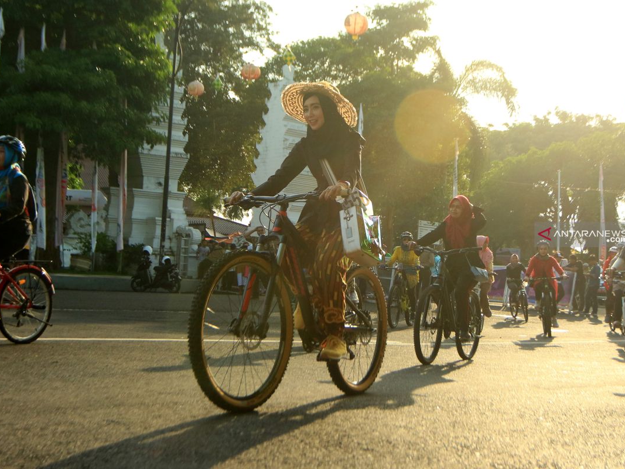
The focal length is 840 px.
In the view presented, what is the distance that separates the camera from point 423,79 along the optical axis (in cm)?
3605

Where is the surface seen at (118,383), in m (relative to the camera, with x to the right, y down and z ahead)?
(-1.20, 0.92, 5.19)

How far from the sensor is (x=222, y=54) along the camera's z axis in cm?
3707

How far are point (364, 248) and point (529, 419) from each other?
4.36 ft

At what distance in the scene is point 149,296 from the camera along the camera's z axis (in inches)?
722

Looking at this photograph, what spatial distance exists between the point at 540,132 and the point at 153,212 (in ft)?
184

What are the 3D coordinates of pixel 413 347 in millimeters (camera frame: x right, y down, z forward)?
(1138, 1280, 9444)

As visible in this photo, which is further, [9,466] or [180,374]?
[180,374]

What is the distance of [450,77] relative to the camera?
34879 mm

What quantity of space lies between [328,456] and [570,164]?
64002mm

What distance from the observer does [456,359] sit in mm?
8454

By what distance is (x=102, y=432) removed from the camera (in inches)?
147

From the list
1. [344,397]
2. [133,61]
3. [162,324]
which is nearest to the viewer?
[344,397]

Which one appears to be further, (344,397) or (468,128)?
(468,128)

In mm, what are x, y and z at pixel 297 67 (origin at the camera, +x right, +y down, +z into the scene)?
(-768, -8789, 44050)

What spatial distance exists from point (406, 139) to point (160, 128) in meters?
11.6

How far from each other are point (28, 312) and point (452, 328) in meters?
3.98

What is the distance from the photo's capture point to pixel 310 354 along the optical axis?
774cm

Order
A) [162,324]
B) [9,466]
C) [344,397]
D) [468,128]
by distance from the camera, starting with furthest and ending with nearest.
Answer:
[468,128] → [162,324] → [344,397] → [9,466]

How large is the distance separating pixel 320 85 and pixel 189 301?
1271 cm

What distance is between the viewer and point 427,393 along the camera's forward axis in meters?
5.56

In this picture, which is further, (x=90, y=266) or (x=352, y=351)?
(x=90, y=266)

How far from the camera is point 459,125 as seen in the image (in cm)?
3528
